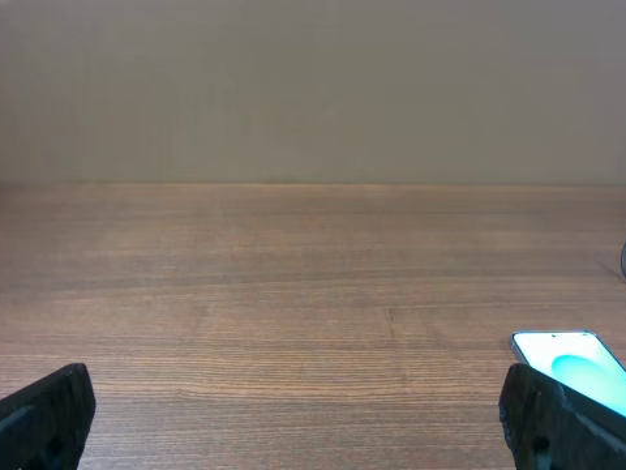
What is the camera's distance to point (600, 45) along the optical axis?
54.1cm

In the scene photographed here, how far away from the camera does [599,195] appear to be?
1.998 feet

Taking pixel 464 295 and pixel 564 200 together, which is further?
pixel 564 200

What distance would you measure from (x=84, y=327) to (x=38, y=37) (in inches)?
16.02

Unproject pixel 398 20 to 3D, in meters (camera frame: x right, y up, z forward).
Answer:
(0.106, 0.266, 0.525)

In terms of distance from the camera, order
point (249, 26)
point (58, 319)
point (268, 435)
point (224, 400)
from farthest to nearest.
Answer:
point (249, 26)
point (58, 319)
point (224, 400)
point (268, 435)

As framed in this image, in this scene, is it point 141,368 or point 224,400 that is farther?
point 141,368

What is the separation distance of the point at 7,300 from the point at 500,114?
0.624m

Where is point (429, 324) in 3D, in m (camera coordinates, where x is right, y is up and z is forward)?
(0.101, -0.077, 0.368)

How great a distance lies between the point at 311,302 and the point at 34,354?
232mm

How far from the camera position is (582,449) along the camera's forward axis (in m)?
0.071

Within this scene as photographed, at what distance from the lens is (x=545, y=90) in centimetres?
57.1

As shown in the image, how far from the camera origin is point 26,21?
1.712ft

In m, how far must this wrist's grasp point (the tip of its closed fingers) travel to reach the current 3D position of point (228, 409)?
0.220

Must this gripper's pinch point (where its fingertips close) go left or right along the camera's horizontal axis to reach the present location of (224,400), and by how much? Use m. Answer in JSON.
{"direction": "left", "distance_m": 0.059}

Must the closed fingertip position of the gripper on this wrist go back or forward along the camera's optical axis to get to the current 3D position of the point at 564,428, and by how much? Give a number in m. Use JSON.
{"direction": "back", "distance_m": 0.020}

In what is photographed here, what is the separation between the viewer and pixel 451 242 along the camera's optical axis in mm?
491

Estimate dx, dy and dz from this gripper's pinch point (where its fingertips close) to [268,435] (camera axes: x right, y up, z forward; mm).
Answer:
(-26, -96, 178)

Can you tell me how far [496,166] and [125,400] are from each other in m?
0.565

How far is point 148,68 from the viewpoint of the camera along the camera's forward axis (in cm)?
55.2

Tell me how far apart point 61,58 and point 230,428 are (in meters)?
0.526

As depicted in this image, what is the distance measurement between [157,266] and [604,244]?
1.643 feet

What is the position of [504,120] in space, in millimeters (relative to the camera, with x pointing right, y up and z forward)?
(265, 159, 592)

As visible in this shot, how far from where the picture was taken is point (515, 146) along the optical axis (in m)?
0.612

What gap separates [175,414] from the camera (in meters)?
0.285

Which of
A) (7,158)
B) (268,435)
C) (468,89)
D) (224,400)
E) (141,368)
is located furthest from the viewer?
(7,158)

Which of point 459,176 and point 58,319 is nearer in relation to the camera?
point 58,319
